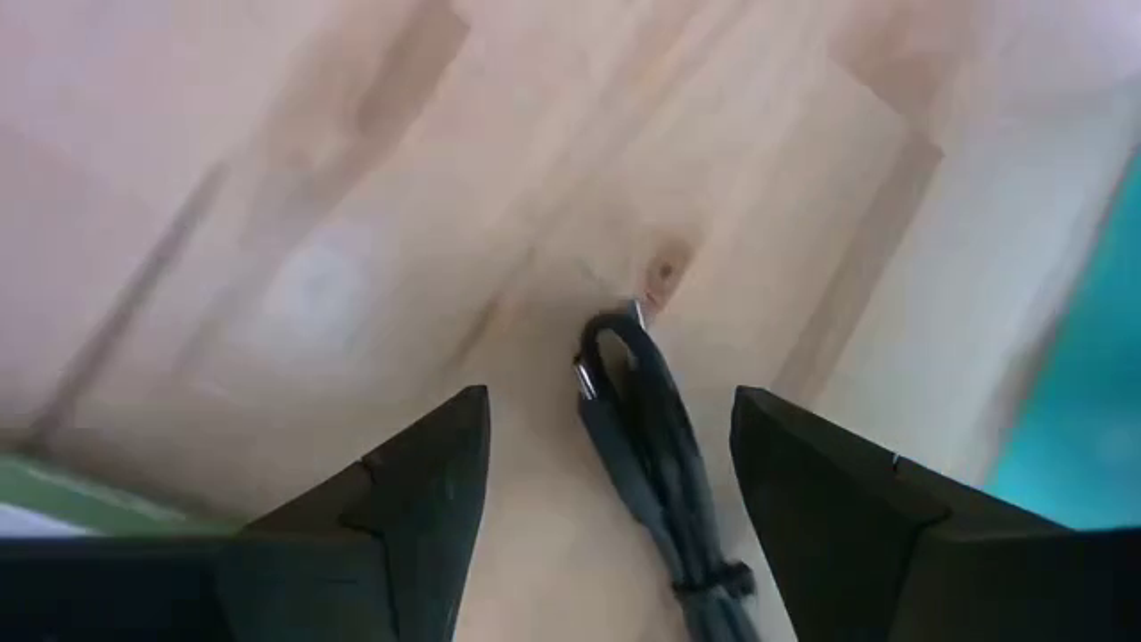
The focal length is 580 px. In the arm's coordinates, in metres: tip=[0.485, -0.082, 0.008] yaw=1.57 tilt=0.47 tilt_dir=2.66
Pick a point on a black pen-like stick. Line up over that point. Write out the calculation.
Black pen-like stick: pixel (646, 437)
Where the gripper would land: (611, 413)
Error right in the picture ≈ 0.006 m
Error up in the picture ≈ -0.005 m
Picture right, in the arm's axes = (cos(yaw), sin(yaw)) = (cos(1.57), sin(1.57)) = (0.001, 1.000)
Picture up, in the arm's axes = (-sin(yaw), cos(yaw)) = (-1.000, 0.001)
Move = error right * picture right + error up * picture up = 0.006 * (0.001, 1.000) + (-0.005) * (-1.000, 0.001) = (0.005, 0.006) m
Goal = tip + move = (0.485, -0.082) + (0.005, 0.006) = (0.490, -0.076) m
Length of the move = sqrt(0.005^2 + 0.006^2) = 0.008 m
Lined up already (within 0.02 m)? 0.008 < 0.02, so yes
